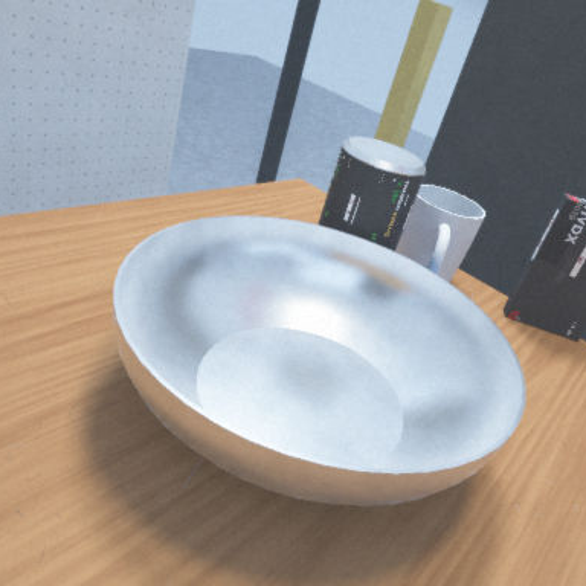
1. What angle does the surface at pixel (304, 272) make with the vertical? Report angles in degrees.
39
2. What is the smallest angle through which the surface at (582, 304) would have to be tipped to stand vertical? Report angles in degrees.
0
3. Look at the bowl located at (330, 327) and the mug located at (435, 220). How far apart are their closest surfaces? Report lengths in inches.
2.6
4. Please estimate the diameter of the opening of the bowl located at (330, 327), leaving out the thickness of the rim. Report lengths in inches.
8.7
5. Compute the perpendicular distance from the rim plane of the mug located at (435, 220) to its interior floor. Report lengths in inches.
2.9
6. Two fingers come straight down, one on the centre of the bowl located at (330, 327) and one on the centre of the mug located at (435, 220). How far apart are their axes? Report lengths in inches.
9.7
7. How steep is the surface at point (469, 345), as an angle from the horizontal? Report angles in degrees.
67
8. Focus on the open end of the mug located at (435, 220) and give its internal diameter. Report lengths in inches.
2.6
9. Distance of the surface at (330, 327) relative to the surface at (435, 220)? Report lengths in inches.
6.1
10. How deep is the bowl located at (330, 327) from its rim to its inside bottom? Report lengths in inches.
2.4
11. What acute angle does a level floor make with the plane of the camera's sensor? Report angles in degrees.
60
